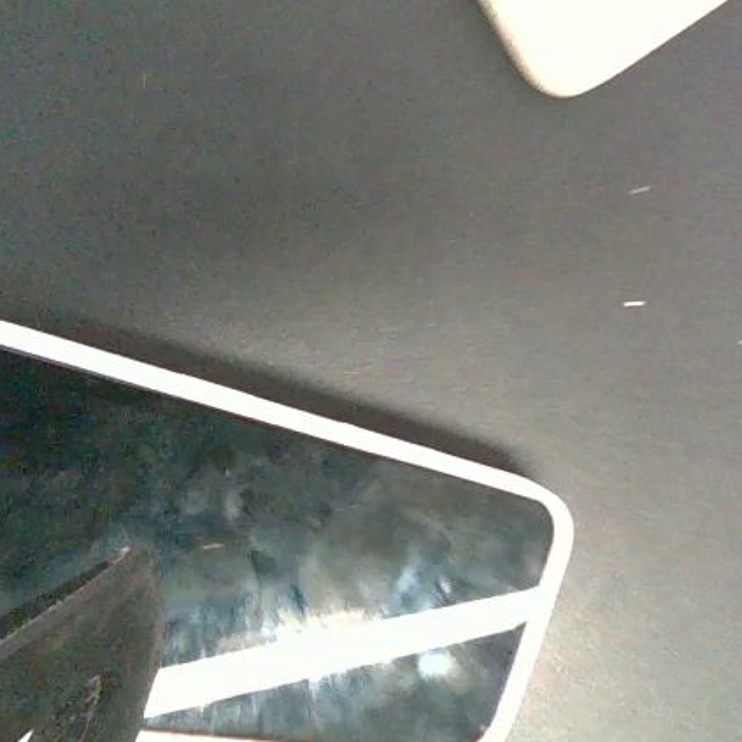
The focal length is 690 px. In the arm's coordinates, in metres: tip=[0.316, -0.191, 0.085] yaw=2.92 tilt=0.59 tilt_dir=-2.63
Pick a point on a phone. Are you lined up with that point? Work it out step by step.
Phone: pixel (362, 581)
Spot straight below the gripper: (346, 488)
Offset right in the picture ~ 0.003 m
Offset up in the picture ~ -0.022 m
Picture right, in the arm's axes = (cos(yaw), sin(yaw)) = (cos(2.92), sin(2.92)) = (-0.976, 0.220)
Picture up, in the arm's axes = (-sin(yaw), cos(yaw)) = (-0.220, -0.976)
Move = offset right * picture right + offset up * picture up = 0.003 * (-0.976, 0.220) + (-0.022) * (-0.220, -0.976) = (0.002, 0.022) m
Target = tip + move = (0.316, -0.191) + (0.002, 0.022) = (0.318, -0.169) m
Distance to move = sqrt(0.002**2 + 0.022**2) = 0.022 m
Lined up (within 0.02 m)? 0.022 >= 0.02, so no
